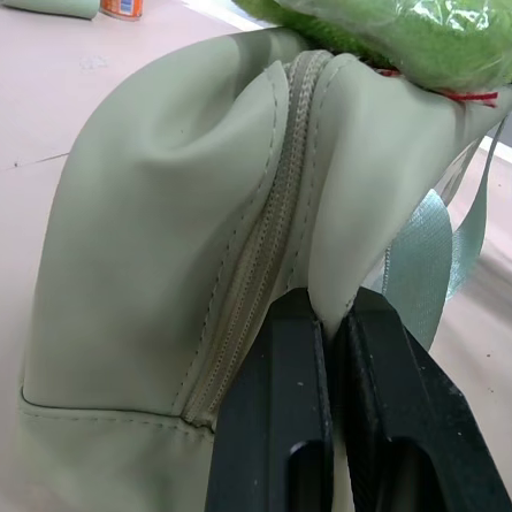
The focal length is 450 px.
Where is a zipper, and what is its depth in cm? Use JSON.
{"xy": [247, 302], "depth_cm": 9.8}
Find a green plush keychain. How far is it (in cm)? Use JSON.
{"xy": [449, 45], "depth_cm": 9.2}
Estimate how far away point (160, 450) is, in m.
0.107
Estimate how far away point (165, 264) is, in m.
0.092
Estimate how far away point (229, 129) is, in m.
0.087
